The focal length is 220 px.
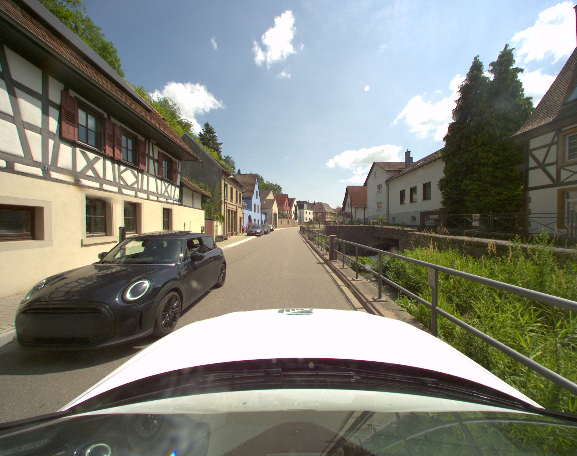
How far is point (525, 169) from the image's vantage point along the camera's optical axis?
38.6ft

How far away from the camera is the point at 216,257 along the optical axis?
5.12 meters

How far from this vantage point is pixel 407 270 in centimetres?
689

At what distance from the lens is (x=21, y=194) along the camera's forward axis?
176 inches

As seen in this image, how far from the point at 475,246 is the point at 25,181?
1213 cm

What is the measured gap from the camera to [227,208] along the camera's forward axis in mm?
23896

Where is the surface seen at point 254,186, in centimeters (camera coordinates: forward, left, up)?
(4306, 755, 792)

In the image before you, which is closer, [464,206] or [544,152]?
[544,152]

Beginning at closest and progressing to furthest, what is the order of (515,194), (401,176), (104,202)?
(104,202)
(515,194)
(401,176)

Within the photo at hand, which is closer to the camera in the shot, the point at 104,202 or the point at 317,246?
the point at 104,202

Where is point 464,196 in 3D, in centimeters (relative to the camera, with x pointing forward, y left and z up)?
(1634, -1297, 226)

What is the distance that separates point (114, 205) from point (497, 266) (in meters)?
11.0

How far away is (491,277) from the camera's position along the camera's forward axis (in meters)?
5.23

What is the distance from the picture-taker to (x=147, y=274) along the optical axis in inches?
125

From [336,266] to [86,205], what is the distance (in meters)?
7.96

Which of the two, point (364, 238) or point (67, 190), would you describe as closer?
point (67, 190)

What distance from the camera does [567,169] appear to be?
999 centimetres

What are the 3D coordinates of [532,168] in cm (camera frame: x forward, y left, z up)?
(1148, -1274, 307)

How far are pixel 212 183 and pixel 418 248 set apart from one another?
19.6m

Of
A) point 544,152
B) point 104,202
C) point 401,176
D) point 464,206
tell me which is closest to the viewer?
point 104,202

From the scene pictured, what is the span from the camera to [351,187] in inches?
1957

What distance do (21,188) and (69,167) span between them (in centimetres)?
155

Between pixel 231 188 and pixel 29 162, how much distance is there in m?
22.2
